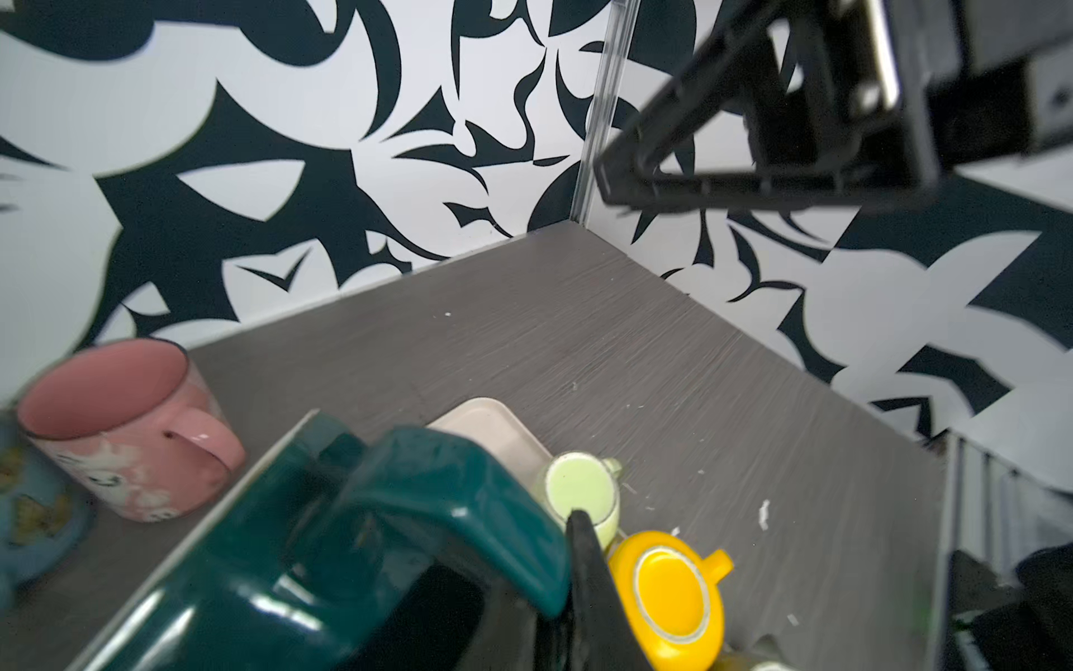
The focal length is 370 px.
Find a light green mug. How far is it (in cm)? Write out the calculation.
Position in the image: (575, 483)
Edges: (542, 469), (619, 509)
Size in pixels = √((619 − 542)² + (509 − 469)²) = 87 px
Actual size ≈ 6.2 cm
Distance = focal length × actual size / size in pixels = 370 × 6.2 / 87 = 26.4 cm
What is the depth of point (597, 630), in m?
0.060
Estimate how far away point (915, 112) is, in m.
0.082
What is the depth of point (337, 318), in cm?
50.9
